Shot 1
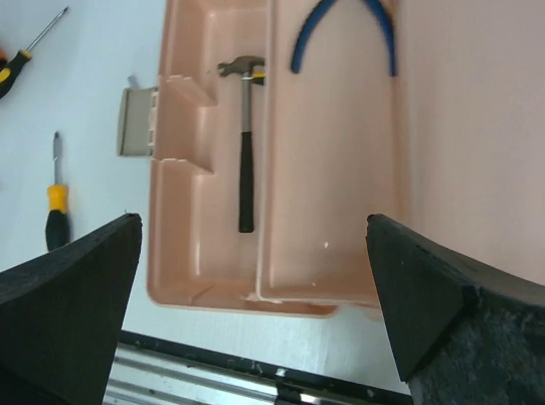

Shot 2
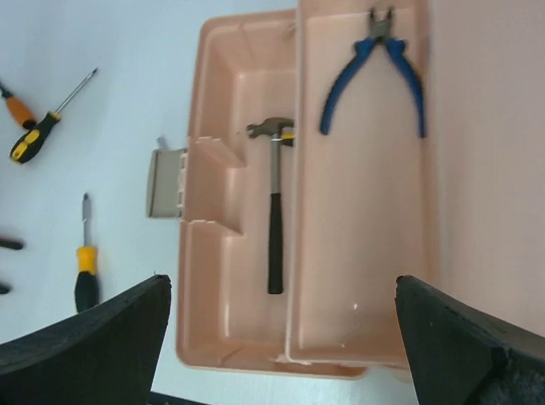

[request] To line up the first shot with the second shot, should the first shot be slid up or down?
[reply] Down
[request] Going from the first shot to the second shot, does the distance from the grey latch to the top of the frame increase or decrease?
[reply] Increase
